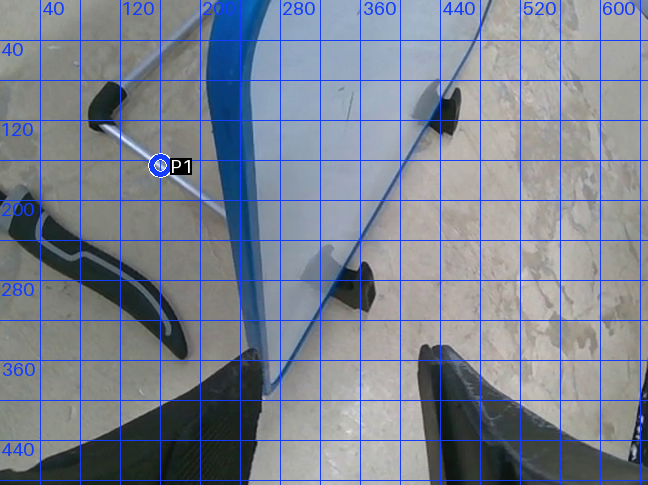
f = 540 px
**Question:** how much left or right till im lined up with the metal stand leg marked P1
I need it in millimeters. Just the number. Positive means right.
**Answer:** -104

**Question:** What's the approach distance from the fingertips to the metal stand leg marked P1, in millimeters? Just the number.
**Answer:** 142

